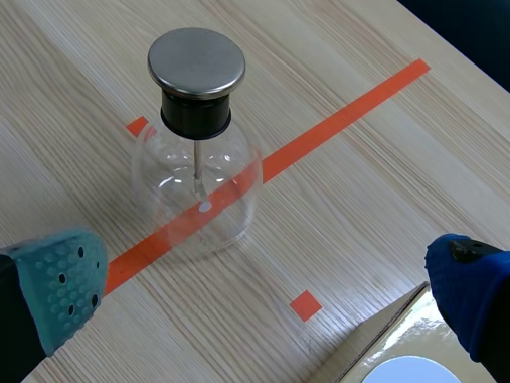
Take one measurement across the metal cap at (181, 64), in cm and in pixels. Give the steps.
True size ≈ 4.8 cm
Edges: (148, 64), (244, 64)
Apparent size = 244 - 148 = 96 px
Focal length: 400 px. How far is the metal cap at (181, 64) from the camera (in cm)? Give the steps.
Depth = focal length * true size / apparent size = 400 * 4.8 / 96 = 20.0 cm
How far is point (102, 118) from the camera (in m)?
0.353
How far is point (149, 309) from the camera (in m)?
0.292
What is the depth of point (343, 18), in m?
0.484
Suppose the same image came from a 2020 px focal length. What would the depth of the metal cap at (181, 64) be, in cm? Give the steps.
Depth = focal length * true size / apparent size = 2020 * 4.8 / 96 = 101.0 cm
